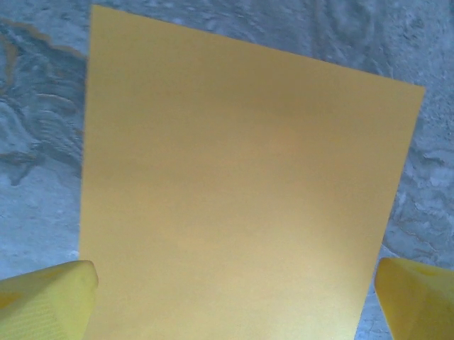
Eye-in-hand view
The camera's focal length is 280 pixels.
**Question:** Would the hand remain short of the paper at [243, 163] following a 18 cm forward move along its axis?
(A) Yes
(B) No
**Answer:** (B) No

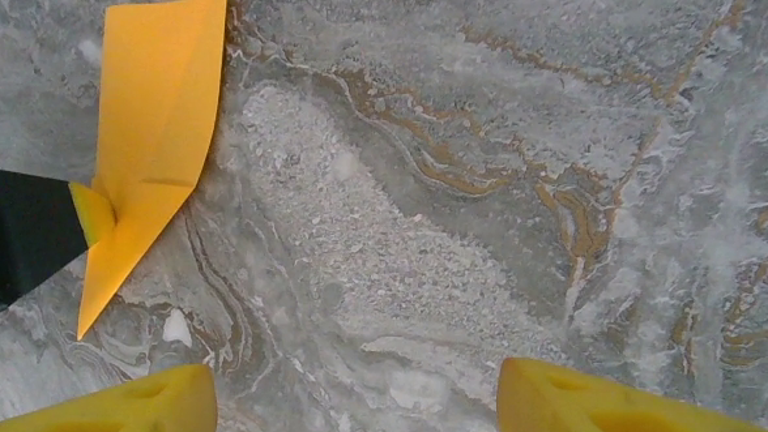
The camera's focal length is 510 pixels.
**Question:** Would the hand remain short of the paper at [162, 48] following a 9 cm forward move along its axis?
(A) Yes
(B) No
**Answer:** (A) Yes

